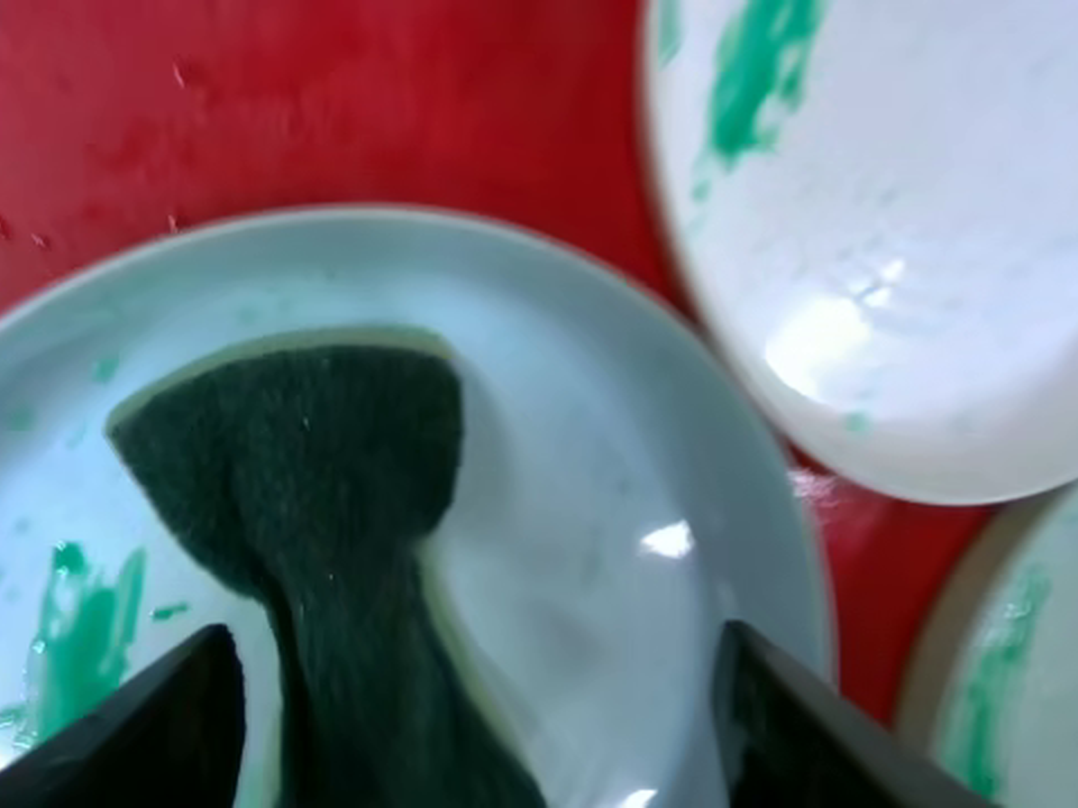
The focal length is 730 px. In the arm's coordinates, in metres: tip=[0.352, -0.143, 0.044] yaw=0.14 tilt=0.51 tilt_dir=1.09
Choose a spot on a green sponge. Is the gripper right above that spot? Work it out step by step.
Green sponge: at (286, 447)
Going straight down, the gripper lands at: (436, 620)
Error right in the picture ≈ -0.022 m
Error up in the picture ≈ 0.027 m
Picture right, in the arm's axes = (cos(yaw), sin(yaw)) = (cos(0.14), sin(0.14)) = (0.990, 0.140)
Picture up, in the arm's axes = (-sin(yaw), cos(yaw)) = (-0.140, 0.990)
Move = error right · picture right + error up · picture up = -0.022 · (0.990, 0.140) + 0.027 · (-0.140, 0.990) = (-0.026, 0.024) m
Target = tip + move = (0.352, -0.143) + (-0.026, 0.024) = (0.326, -0.119) m
Distance to move = √((-0.026)² + 0.024²) = 0.035 m
Lined up (within 0.02 m)? 0.035 ≥ 0.02, so no
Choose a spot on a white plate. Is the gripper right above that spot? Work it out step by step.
White plate: at (625, 537)
Going straight down, the gripper lands at: (436, 620)
Error right in the picture ≈ 0.049 m
Error up in the picture ≈ 0.004 m
Picture right, in the arm's axes = (cos(yaw), sin(yaw)) = (cos(0.14), sin(0.14)) = (0.990, 0.140)
Picture up, in the arm's axes = (-sin(yaw), cos(yaw)) = (-0.140, 0.990)
Move = error right · picture right + error up · picture up = 0.049 · (0.990, 0.140) + 0.004 · (-0.140, 0.990) = (0.048, 0.011) m
Target = tip + move = (0.352, -0.143) + (0.048, 0.011) = (0.400, -0.132) m
Distance to move = √(0.048² + 0.011²) = 0.049 m
Lined up (within 0.02 m)? 0.049 ≥ 0.02, so no
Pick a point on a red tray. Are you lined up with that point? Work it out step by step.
Red tray: at (37, 131)
Going straight down, the gripper lands at: (436, 620)
Error right in the picture ≈ -0.060 m
Error up in the picture ≈ 0.077 m
Picture right, in the arm's axes = (cos(yaw), sin(yaw)) = (cos(0.14), sin(0.14)) = (0.990, 0.140)
Picture up, in the arm's axes = (-sin(yaw), cos(yaw)) = (-0.140, 0.990)
Move = error right · picture right + error up · picture up = -0.060 · (0.990, 0.140) + 0.077 · (-0.140, 0.990) = (-0.070, 0.068) m
Target = tip + move = (0.352, -0.143) + (-0.070, 0.068) = (0.282, -0.075) m
Distance to move = √((-0.070)² + 0.068²) = 0.098 m
Lined up (within 0.02 m)? 0.098 ≥ 0.02, so no
